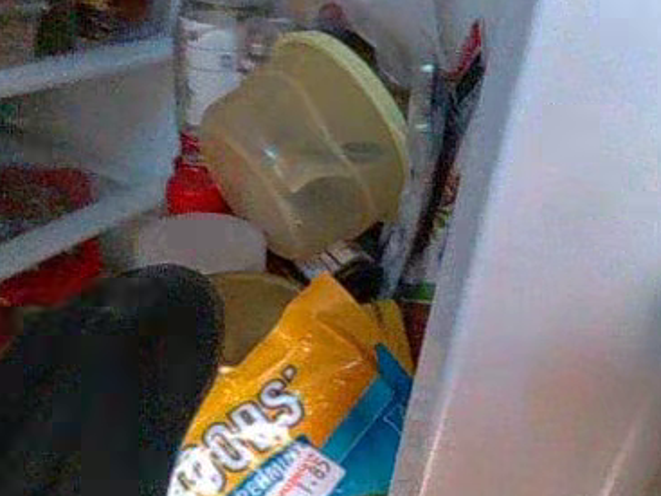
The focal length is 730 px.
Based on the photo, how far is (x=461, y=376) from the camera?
4.12 inches

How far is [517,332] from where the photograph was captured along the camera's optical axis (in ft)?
0.329

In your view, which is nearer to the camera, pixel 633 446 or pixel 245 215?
pixel 633 446

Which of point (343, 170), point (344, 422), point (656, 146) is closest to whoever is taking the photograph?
point (656, 146)

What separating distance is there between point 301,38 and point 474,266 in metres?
0.211

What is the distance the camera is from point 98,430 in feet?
0.222

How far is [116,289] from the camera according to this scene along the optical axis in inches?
3.30

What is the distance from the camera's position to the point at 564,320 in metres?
0.099

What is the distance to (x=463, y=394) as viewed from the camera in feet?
0.348

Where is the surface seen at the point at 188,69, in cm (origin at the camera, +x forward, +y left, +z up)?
(41.9, 7.6, 9.6)

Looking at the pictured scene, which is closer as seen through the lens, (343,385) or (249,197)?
(343,385)

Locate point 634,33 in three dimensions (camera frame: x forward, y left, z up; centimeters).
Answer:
(8.4, -3.6, 2.5)

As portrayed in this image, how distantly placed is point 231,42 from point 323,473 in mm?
293

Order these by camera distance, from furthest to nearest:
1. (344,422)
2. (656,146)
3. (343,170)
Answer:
1. (343,170)
2. (344,422)
3. (656,146)

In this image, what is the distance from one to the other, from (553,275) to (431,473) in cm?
4.1

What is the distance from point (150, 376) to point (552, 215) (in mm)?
53

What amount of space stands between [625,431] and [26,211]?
0.904 metres

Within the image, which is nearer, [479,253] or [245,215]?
[479,253]

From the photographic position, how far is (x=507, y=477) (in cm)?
11.3

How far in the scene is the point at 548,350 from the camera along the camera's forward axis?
0.101 metres

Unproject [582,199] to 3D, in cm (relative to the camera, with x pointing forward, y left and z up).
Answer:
(9.2, -3.3, 0.6)

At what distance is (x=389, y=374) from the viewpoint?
173 millimetres
